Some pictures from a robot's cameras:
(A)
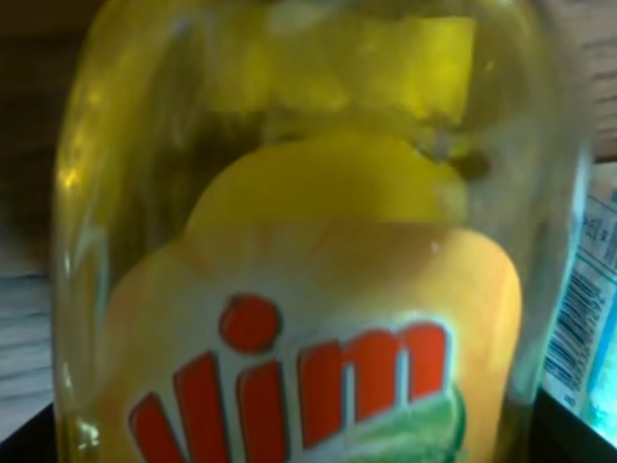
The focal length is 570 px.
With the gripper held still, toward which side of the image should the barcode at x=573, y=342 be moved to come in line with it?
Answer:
left
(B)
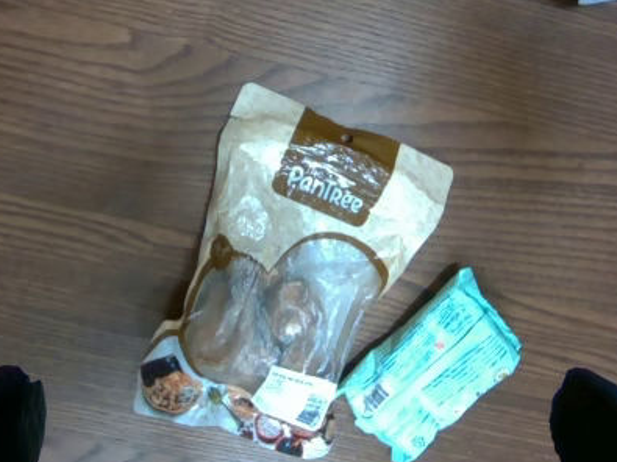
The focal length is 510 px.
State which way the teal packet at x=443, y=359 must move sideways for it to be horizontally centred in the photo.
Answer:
left
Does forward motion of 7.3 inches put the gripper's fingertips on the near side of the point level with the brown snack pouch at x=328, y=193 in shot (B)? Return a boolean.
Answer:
True
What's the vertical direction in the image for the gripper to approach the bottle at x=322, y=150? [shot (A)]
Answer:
up
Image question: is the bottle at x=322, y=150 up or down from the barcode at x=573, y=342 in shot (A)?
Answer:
up
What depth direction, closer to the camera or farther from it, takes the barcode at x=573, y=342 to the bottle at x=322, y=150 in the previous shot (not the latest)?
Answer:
closer
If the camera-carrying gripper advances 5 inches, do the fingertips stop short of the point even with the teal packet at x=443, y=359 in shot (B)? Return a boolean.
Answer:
True
